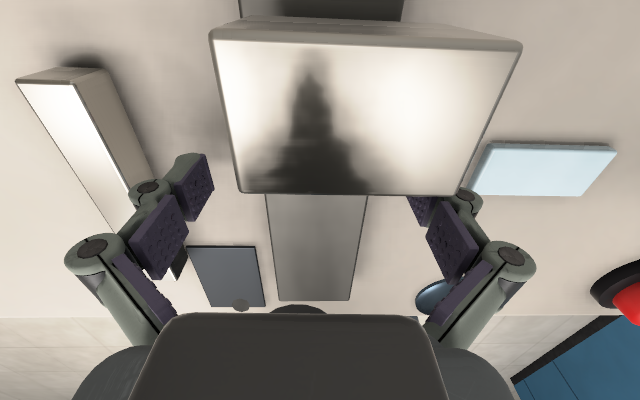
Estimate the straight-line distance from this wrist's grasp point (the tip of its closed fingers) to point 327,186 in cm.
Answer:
6.9

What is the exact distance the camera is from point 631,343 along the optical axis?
2.031m

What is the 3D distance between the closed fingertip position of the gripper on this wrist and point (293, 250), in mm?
61

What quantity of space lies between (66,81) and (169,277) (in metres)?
0.133

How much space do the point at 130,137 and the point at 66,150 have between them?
2.7 cm

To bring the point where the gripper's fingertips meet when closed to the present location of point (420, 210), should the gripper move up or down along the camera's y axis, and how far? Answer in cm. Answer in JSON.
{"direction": "down", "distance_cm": 1.9}

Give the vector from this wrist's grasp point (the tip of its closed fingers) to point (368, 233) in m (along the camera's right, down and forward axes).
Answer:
(0.042, 0.040, 0.058)

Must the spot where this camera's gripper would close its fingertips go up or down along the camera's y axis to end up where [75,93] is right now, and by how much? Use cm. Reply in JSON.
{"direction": "up", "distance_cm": 3.0}

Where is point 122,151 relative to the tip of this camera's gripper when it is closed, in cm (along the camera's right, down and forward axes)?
(-9.7, -1.1, -0.7)

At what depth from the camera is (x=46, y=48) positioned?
0.117 metres

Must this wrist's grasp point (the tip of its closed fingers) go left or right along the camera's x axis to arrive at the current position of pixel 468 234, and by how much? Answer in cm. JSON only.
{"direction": "right", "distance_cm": 5.8}

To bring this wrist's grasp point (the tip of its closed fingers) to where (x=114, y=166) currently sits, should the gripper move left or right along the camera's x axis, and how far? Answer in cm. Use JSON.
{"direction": "left", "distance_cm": 9.8}

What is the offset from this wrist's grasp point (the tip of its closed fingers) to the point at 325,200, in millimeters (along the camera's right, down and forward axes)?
(8, 15, 9)

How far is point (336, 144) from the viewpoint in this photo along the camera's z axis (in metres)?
0.064

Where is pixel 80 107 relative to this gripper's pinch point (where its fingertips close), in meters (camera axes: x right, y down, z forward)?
(-0.098, -0.025, -0.029)

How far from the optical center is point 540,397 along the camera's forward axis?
9.227ft

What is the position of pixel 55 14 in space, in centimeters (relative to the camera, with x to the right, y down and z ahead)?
(-11.2, -7.9, 10.9)

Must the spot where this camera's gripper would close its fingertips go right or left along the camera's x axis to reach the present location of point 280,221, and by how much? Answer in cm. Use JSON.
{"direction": "left", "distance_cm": 1.9}

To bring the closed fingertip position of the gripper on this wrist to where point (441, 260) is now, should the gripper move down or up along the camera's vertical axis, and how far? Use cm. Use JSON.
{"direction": "down", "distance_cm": 3.9}

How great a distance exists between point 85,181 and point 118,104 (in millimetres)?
44
